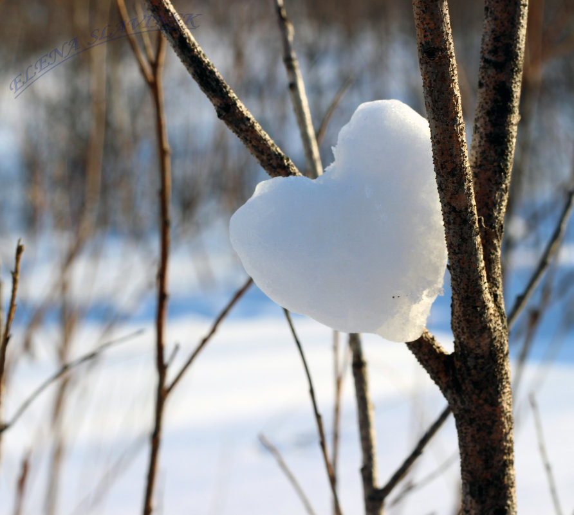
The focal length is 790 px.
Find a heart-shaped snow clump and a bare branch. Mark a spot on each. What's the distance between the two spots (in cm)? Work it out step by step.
Heart-shaped snow clump: pixel (353, 229), depth ≈ 35.7 cm
Bare branch: pixel (210, 334), depth ≈ 45.1 cm
Difference in the image plane ≈ 9.3 cm
Depth difference = 45.1 - 35.7 = 9.4 cm
Distance = √(difference in the image plane² + depth difference²) = √(9.3² + 9.4²) = 13.2 cm
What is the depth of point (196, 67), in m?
0.34
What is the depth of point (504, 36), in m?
0.35
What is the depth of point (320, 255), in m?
0.35
